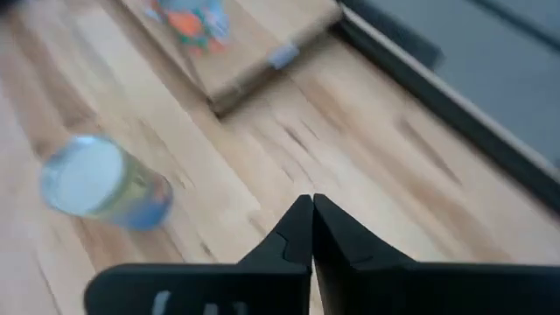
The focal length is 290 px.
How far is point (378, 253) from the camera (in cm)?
6.2
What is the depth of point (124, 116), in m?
0.362
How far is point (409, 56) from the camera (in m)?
0.359
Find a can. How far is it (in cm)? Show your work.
Position in the image: (100, 186)
Opposite edges: (98, 219), (116, 143)
Span in pixels = √((116 − 98)² + (219 − 143)²) = 78 px
Real span ≈ 6.4 cm
Depth = focal length × real span ÷ span in pixels = 290 × 6.4 ÷ 78 = 23.8 cm
